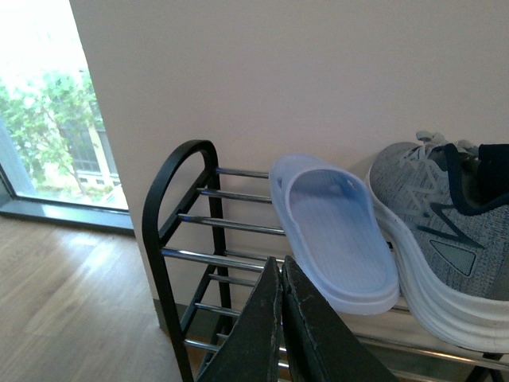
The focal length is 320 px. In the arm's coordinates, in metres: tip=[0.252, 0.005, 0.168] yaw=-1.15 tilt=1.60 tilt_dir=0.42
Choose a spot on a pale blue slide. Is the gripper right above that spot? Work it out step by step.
Pale blue slide: pixel (322, 203)
Spot straight below the gripper: below the picture
Gap right in the picture ~ 0.066 m
Gap up in the picture ~ 0.243 m
Picture right, in the arm's axes = (cos(yaw), sin(yaw)) = (cos(-1.15), sin(-1.15)) = (0.408, -0.913)
Picture up, in the arm's axes = (-sin(yaw), cos(yaw)) = (0.913, 0.408)
Move = gap right * picture right + gap up * picture up = 0.066 * (0.408, -0.913) + 0.243 * (0.913, 0.408) = (0.249, 0.039) m
New position = tip + move = (0.252, 0.005) + (0.249, 0.039) = (0.501, 0.044) m
Distance to move = sqrt(0.249**2 + 0.039**2) = 0.252 m
Lined up (within 0.02 m)? 0.252 >= 0.02, so no
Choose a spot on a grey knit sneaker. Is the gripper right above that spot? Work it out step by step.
Grey knit sneaker: pixel (444, 223)
Spot straight below the gripper: below the picture
Gap right in the picture ~ 0.131 m
Gap up in the picture ~ 0.118 m
Picture right, in the arm's axes = (cos(yaw), sin(yaw)) = (cos(-1.15), sin(-1.15)) = (0.408, -0.913)
Picture up, in the arm's axes = (-sin(yaw), cos(yaw)) = (0.913, 0.408)
Move = gap right * picture right + gap up * picture up = 0.131 * (0.408, -0.913) + 0.118 * (0.913, 0.408) = (0.161, -0.071) m
New position = tip + move = (0.252, 0.005) + (0.161, -0.071) = (0.413, -0.066) m
Distance to move = sqrt(0.161**2 + (-0.071)**2) = 0.176 m
Lined up (within 0.02 m)? 0.176 >= 0.02, so no
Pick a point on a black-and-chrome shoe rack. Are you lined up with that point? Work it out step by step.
Black-and-chrome shoe rack: pixel (165, 230)
Spot straight below the gripper: below the picture
Gap right in the picture ~ -0.114 m
Gap up in the picture ~ 0.215 m
Picture right, in the arm's axes = (cos(yaw), sin(yaw)) = (cos(-1.15), sin(-1.15)) = (0.408, -0.913)
Picture up, in the arm's axes = (-sin(yaw), cos(yaw)) = (0.913, 0.408)
Move = gap right * picture right + gap up * picture up = -0.114 * (0.408, -0.913) + 0.215 * (0.913, 0.408) = (0.150, 0.192) m
New position = tip + move = (0.252, 0.005) + (0.150, 0.192) = (0.402, 0.197) m
Distance to move = sqrt(0.150**2 + 0.192**2) = 0.244 m
Lined up (within 0.02 m)? 0.244 >= 0.02, so no
